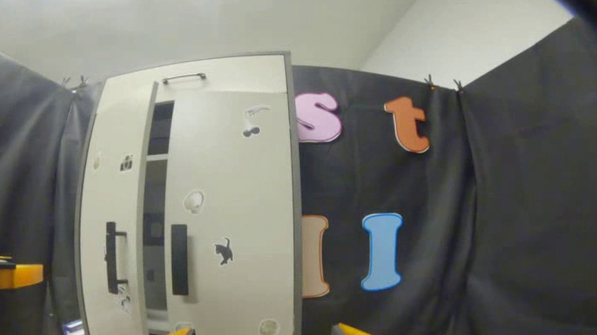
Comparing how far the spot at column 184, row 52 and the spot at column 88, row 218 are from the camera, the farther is the spot at column 184, row 52.
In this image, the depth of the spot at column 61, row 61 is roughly 1648 mm.
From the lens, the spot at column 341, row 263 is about 866 mm away.
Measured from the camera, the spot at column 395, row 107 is 1085 mm away.
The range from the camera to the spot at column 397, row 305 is 841 mm.
